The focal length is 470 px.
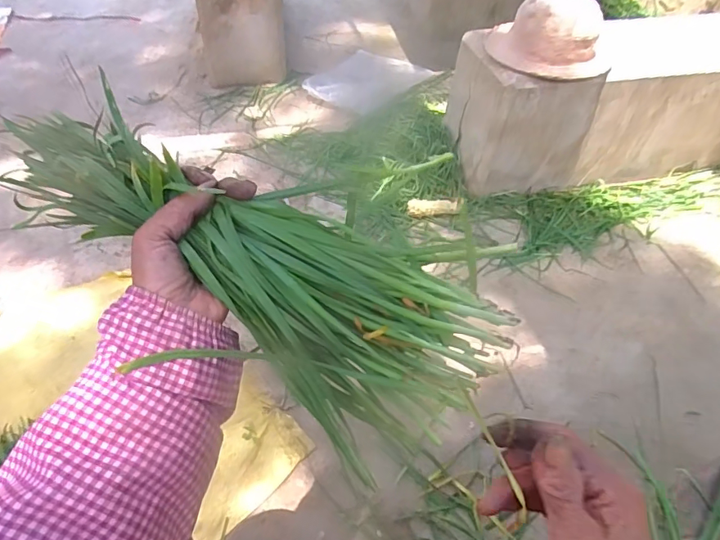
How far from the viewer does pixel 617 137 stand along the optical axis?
1.14 m

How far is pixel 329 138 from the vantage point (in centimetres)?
136.3

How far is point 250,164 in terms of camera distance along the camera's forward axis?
1309 millimetres

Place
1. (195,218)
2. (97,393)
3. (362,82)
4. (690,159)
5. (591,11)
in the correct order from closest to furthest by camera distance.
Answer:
(97,393) → (195,218) → (591,11) → (690,159) → (362,82)

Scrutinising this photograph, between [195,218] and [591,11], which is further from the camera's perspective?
[591,11]

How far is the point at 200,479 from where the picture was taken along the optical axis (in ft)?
0.99

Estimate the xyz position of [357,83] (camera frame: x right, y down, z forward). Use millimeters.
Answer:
(-10, -604, 1533)

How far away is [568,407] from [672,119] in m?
0.74

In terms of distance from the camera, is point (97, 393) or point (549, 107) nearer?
point (97, 393)

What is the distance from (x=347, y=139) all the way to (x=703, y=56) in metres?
0.80

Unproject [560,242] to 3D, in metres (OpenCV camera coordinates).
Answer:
(0.448, -0.062, 1.108)

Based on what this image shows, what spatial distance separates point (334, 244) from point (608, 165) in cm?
112.6

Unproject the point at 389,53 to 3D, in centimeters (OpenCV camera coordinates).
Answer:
(10.7, -83.2, 183.6)

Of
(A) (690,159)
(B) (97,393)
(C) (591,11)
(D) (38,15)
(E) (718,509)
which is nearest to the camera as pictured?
(B) (97,393)

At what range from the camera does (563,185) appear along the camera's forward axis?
3.995 ft

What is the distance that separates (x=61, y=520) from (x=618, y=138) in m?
1.25

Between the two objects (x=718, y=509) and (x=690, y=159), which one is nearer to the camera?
(x=718, y=509)

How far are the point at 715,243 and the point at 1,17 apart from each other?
2798mm

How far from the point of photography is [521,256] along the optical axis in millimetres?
1075

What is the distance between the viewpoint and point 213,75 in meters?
1.54

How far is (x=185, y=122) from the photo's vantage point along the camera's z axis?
4.588ft

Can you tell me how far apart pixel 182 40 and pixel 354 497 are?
5.871 ft

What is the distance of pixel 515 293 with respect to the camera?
1.00 m
